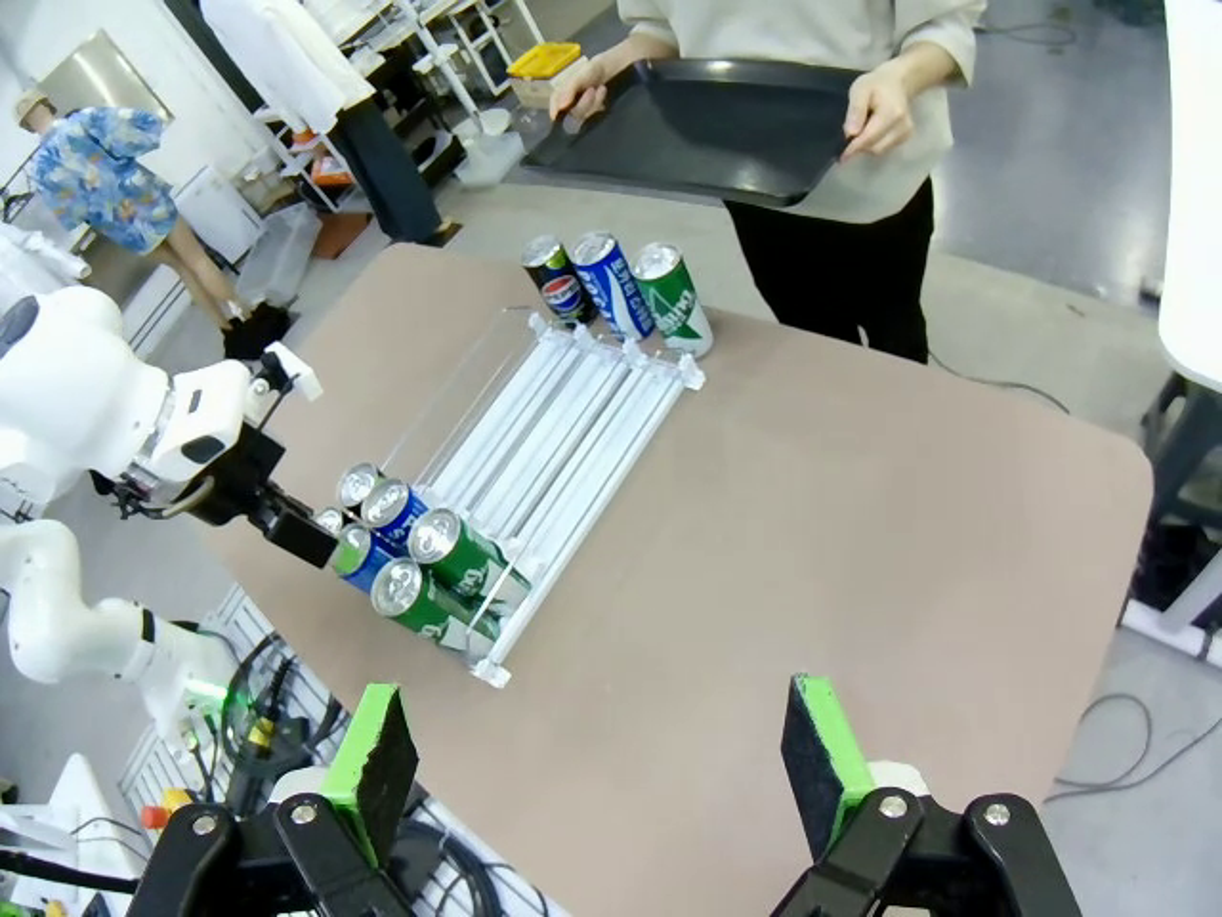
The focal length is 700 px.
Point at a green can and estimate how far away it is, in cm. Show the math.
Location: (464, 558)
Endpoints: (449, 587), (487, 538)
Apparent size = sqrt((487 - 449)^2 + (587 - 538)^2) = 62 px
Physical size: about 5.3 cm
Distance = focal length * physical size / apparent size = 700 * 5.3 / 62 = 59.8 cm
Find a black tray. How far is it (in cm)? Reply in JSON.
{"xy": [749, 132], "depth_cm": 71.2}
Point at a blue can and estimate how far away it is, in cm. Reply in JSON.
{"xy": [600, 262], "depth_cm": 69.0}
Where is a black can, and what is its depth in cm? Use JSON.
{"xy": [545, 258], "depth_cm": 75.1}
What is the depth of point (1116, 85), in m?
1.885
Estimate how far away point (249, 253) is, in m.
3.541
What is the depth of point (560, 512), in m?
0.703
